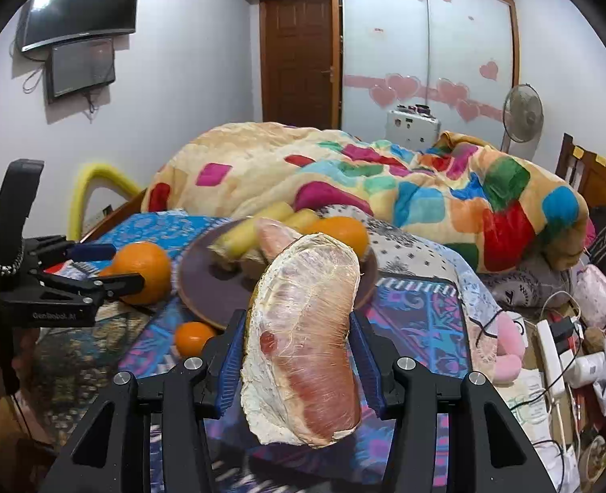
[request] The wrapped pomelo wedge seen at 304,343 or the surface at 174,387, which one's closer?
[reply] Comparing the surface at 174,387 with the wrapped pomelo wedge seen at 304,343, the nearer to the camera is the surface at 174,387.
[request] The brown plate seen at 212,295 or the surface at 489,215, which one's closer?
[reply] Comparing the surface at 489,215 with the brown plate seen at 212,295, the nearer to the camera is the brown plate seen at 212,295.
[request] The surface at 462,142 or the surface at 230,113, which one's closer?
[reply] Comparing the surface at 230,113 with the surface at 462,142, the nearer to the camera is the surface at 462,142.
